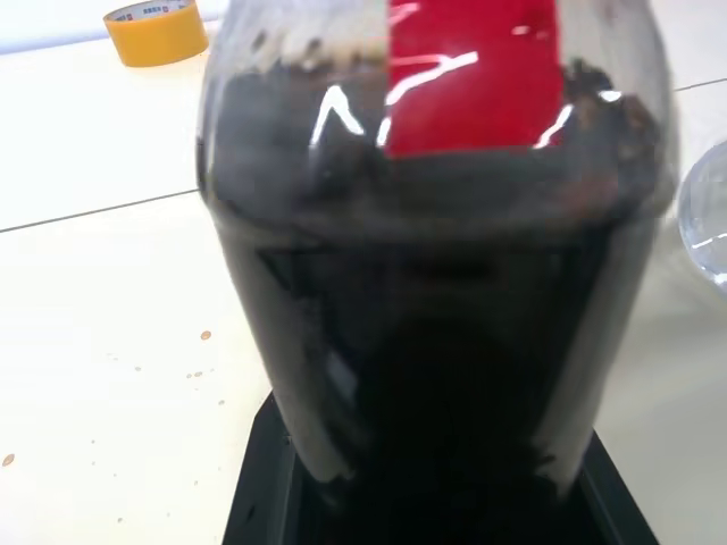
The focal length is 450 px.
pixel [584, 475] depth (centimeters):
7
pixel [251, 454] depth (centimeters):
8
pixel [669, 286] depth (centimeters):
17
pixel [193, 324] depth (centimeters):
18
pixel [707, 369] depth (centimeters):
15
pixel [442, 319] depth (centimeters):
9
